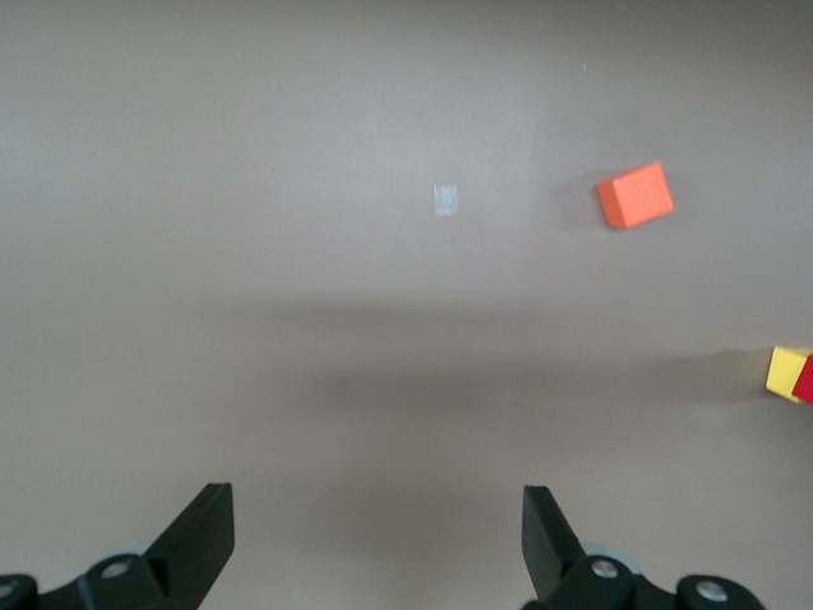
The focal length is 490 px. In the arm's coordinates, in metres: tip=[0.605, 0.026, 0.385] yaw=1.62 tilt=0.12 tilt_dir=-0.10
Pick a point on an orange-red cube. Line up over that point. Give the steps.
Orange-red cube: pixel (633, 197)
Spot straight below the gripper: (407, 294)
Gap right in the picture: about 0.227 m
Gap up in the picture: about 0.102 m
Picture right, in the arm's axes = (cos(yaw), sin(yaw)) = (cos(1.62), sin(1.62)) = (-0.049, 0.999)
Picture up, in the arm's axes = (-sin(yaw), cos(yaw)) = (-0.999, -0.049)
Move = gap right * picture right + gap up * picture up = 0.227 * (-0.049, 0.999) + 0.102 * (-0.999, -0.049) = (-0.113, 0.222) m
Goal = tip + move = (0.605, 0.026) + (-0.113, 0.222) = (0.492, 0.248) m
Distance to move = sqrt((-0.113)^2 + 0.222^2) = 0.249 m
Lined up before moving (within 0.02 m)? 0.249 >= 0.02, so no
